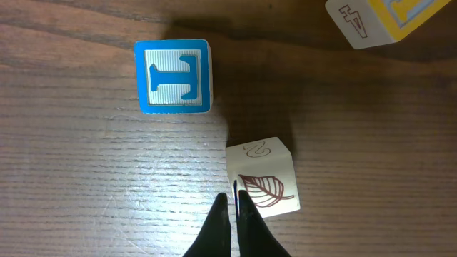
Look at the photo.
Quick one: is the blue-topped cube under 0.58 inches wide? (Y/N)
N

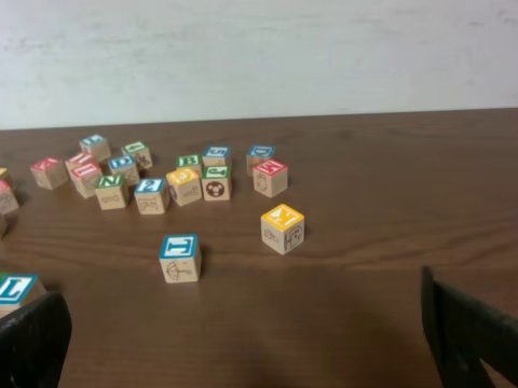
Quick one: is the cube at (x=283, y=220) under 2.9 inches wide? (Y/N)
Y

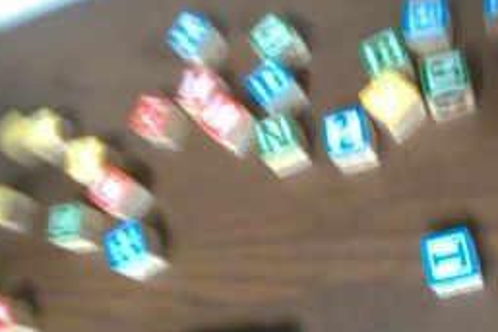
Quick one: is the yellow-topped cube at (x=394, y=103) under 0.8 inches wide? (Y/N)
N

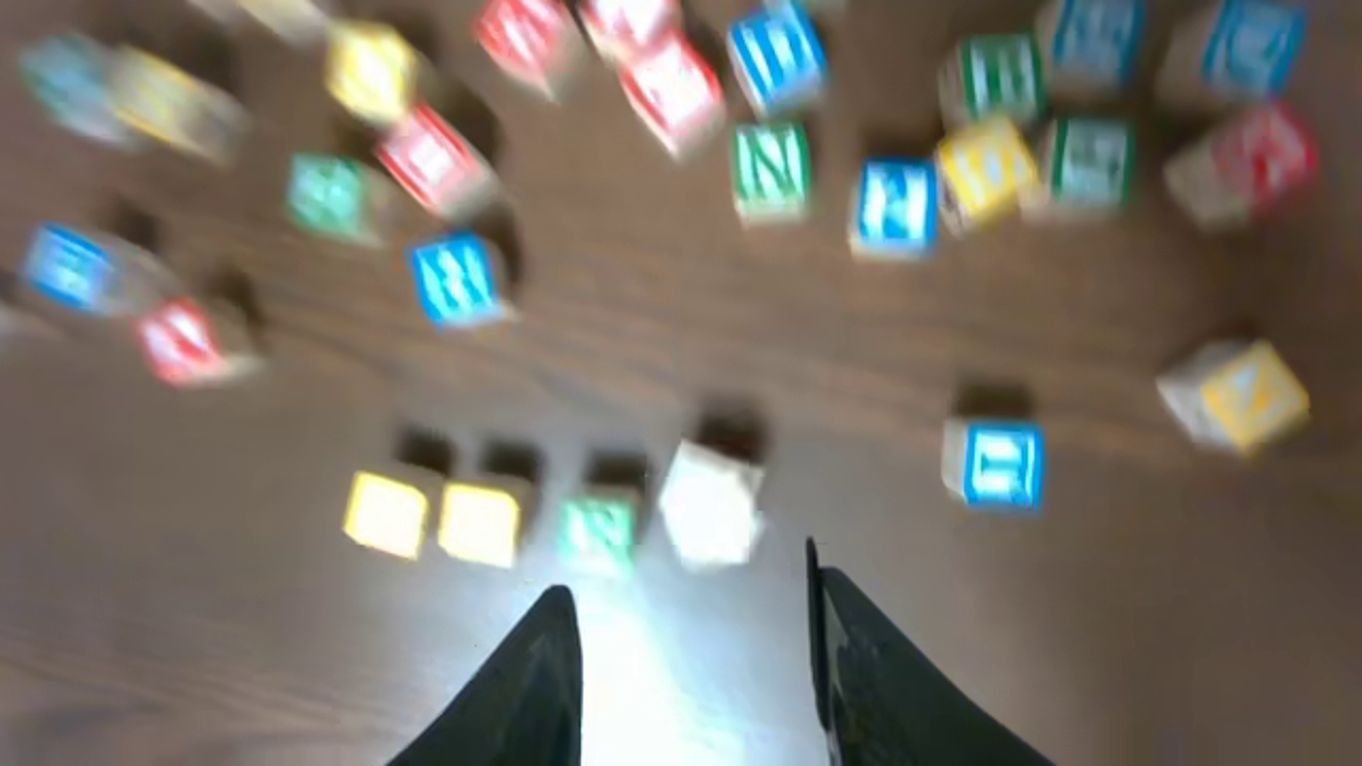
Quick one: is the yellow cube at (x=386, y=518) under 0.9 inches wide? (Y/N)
N

